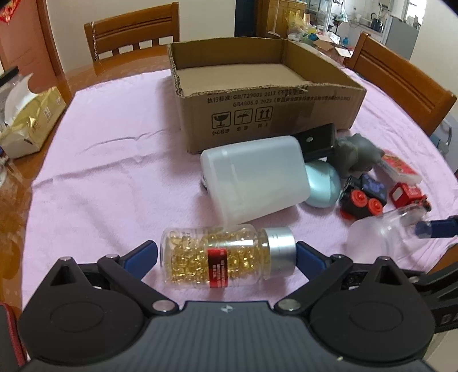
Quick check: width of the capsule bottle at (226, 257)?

3.8 cm

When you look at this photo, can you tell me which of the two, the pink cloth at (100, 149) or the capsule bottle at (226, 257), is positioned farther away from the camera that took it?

the pink cloth

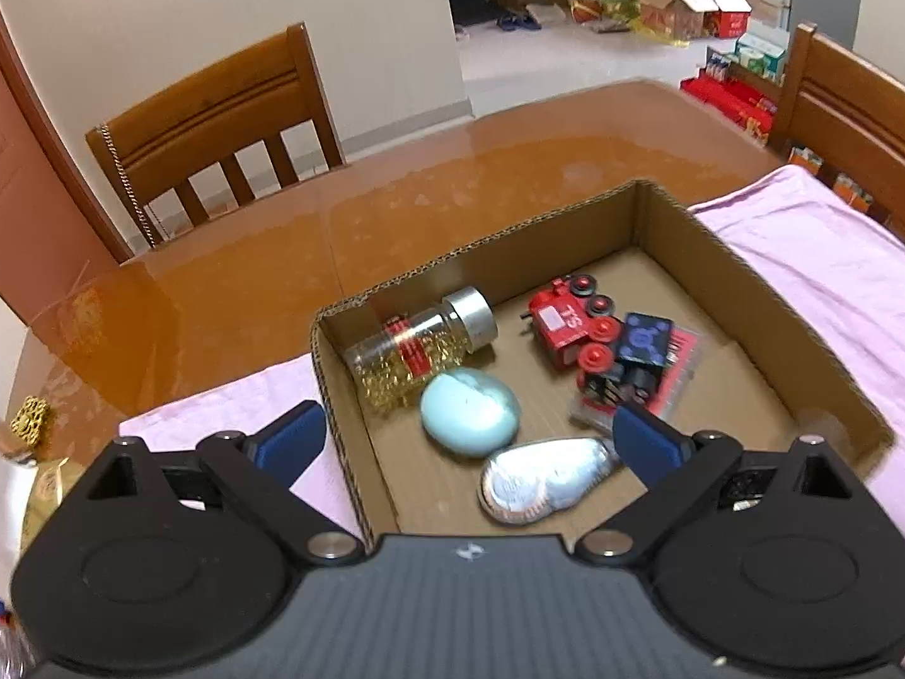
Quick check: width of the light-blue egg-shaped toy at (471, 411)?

5.9 cm

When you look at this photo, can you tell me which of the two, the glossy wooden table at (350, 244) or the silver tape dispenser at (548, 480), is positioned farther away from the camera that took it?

the glossy wooden table

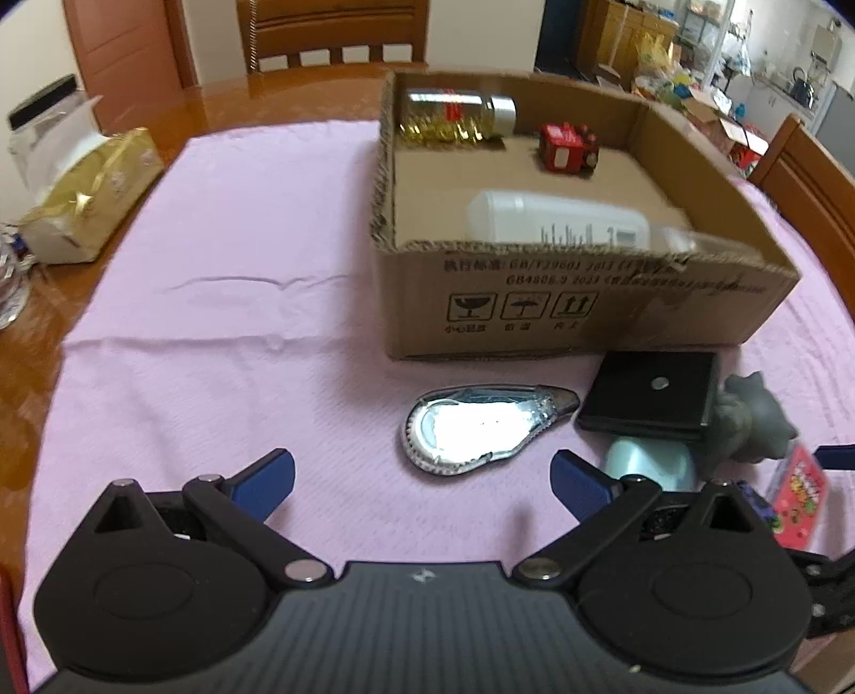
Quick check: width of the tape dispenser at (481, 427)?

3.6 cm

